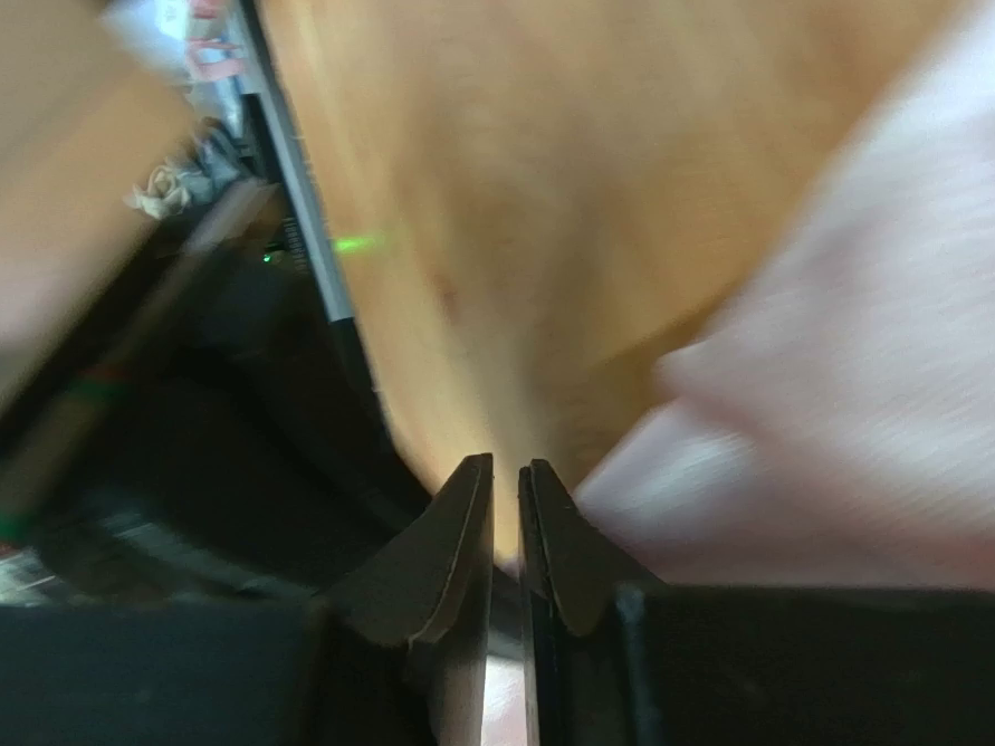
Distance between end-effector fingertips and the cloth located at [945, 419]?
0.088 m
